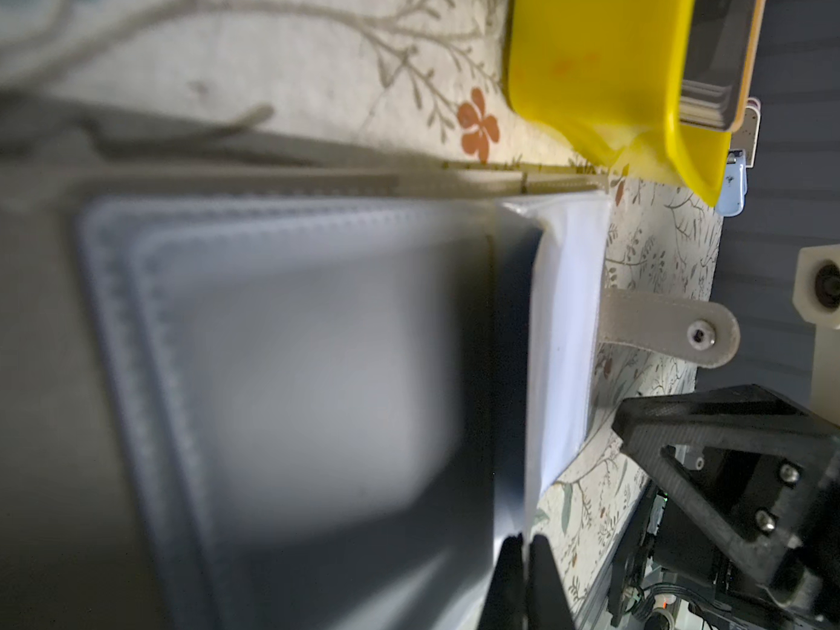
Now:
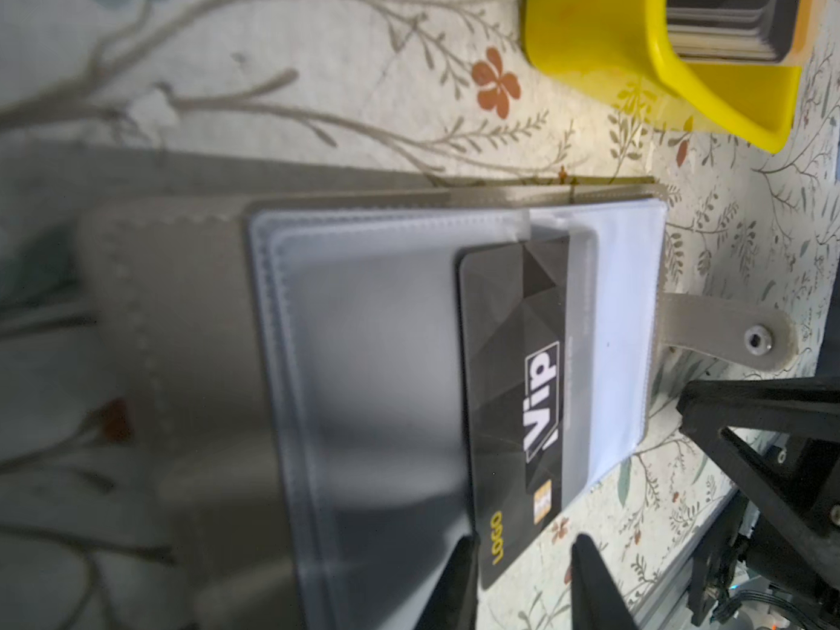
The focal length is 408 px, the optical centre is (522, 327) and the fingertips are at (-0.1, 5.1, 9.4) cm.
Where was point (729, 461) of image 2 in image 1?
[666, 476]
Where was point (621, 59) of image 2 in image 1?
[624, 124]
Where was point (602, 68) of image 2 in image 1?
[596, 126]
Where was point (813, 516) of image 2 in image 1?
[739, 521]
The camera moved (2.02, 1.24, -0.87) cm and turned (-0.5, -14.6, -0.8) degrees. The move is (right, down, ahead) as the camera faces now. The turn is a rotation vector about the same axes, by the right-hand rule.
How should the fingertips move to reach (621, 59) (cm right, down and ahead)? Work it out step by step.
In image 1: (624, 124)
Lens distortion: small
Corrected for the turn = (624, 124) rotated by (0.5, 14.6, 0.8) degrees = (749, 100)
Shift in x = 749 - 621 = 128 px
Pixels from centre = 749 - 522 = 227 px
Depth = (focal length × move right - pixels from centre × move ahead) / shift = (408 × 2.02 - 227 × (-0.87)) / 128 = (824.16 - (-197.49)) / 128 = 1021.65 / 128 = 8.0 cm
Right of the camera ≈ 1.9 cm
Down from the camera ≈ -4.9 cm
Offset = (right, down, depth) - fingertips = (1.9, -4.9, 8.0) - (-0.1, 5.1, 9.4) = (2.0, -10.0, -1.4) cm
Between the fingers? no
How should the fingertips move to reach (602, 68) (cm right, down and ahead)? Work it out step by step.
In image 1: (596, 126)
Lens distortion: small
Corrected for the turn = (596, 126) rotated by (0.5, 14.6, 0.8) degrees = (715, 106)
Shift in x = 715 - 602 = 113 px
Pixels from centre = 715 - 522 = 193 px
Depth = (focal length × move right - pixels from centre × move ahead) / shift = (408 × 2.02 - 193 × (-0.87)) / 113 = (824.16 - (-167.91)) / 113 = 992.07 / 113 = 8.8 cm
Right of the camera ≈ 1.7 cm
Down from the camera ≈ -5.2 cm
Offset = (right, down, depth) - fingertips = (1.7, -5.2, 8.8) - (-0.1, 5.1, 9.4) = (1.8, -10.3, -0.6) cm
Between the fingers? no
